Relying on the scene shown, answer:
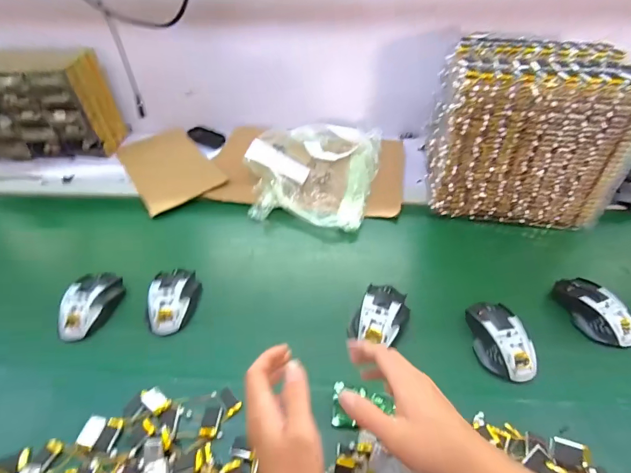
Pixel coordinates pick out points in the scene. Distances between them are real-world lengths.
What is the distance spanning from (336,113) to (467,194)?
499 mm

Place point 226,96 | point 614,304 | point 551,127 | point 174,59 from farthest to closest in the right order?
point 226,96
point 174,59
point 551,127
point 614,304

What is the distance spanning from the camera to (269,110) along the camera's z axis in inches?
41.78

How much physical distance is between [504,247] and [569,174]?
16.5 cm

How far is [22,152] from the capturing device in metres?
0.879

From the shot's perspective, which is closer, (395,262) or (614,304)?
(614,304)

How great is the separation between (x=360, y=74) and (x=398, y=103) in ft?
0.421

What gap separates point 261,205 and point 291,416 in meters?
0.479

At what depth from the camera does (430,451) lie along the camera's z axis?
0.941 ft

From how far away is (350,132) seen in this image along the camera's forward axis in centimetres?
88.7

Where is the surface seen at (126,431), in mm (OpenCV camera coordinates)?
(-226, 233, 437)

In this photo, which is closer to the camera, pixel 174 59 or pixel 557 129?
pixel 557 129

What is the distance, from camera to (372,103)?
1021mm

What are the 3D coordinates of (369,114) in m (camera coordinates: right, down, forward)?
(0.153, -0.347, 1.036)

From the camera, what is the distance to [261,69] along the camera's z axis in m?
0.997

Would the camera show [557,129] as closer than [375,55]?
Yes

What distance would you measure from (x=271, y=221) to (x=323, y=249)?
0.444 feet

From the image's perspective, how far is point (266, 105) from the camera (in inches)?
41.41

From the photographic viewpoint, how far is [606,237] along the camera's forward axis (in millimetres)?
671

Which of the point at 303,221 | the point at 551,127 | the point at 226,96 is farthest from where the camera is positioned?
the point at 226,96

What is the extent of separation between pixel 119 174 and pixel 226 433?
66.7cm

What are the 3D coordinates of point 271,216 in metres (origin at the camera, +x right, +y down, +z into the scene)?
(-0.088, -0.039, 0.731)

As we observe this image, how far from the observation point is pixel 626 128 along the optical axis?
0.576m
